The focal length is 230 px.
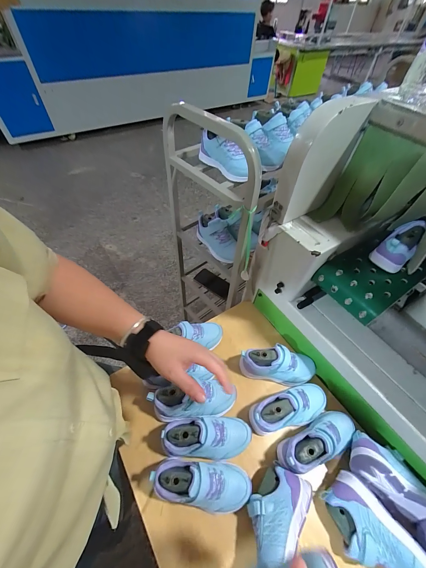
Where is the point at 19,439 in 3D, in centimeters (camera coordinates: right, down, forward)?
(-16.0, 12.8, 19.3)

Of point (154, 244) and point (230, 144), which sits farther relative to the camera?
point (154, 244)

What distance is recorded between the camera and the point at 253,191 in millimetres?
477

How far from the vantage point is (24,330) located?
0.730 feet

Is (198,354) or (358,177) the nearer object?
(198,354)

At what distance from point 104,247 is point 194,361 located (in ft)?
5.928

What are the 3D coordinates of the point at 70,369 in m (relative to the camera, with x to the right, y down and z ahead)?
(-0.161, 0.097, 0.264)

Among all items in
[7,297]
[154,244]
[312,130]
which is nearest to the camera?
[7,297]

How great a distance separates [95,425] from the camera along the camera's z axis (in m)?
0.292

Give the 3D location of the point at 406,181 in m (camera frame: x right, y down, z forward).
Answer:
(0.336, -0.178, 0.405)

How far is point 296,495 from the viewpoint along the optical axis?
1.351 ft

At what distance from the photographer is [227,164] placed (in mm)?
533

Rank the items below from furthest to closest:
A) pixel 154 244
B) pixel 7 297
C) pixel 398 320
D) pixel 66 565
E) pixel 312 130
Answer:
pixel 154 244
pixel 398 320
pixel 312 130
pixel 66 565
pixel 7 297

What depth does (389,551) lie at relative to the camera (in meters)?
0.379

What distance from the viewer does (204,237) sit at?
2.394 feet

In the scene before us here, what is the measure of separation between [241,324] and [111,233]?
5.620 feet

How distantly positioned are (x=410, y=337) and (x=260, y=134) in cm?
52.4

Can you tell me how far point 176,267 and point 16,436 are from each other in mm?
1644

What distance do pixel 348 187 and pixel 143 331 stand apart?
50.2 centimetres

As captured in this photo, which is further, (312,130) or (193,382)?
(312,130)

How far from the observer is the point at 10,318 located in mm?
216

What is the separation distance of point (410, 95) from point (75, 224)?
2265 mm

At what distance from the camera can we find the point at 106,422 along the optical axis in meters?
0.307
